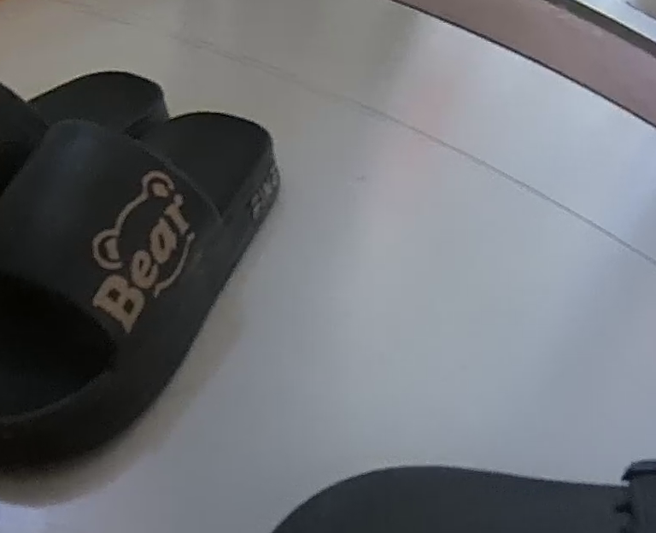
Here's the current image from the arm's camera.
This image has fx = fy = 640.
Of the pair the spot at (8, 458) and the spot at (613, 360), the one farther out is the spot at (613, 360).
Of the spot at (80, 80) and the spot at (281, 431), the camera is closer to the spot at (281, 431).
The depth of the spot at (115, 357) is 10 inches.
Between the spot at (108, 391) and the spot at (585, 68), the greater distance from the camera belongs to the spot at (585, 68).
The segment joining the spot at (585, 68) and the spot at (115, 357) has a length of 30 inches.
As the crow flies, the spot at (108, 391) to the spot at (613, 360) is 12 inches.
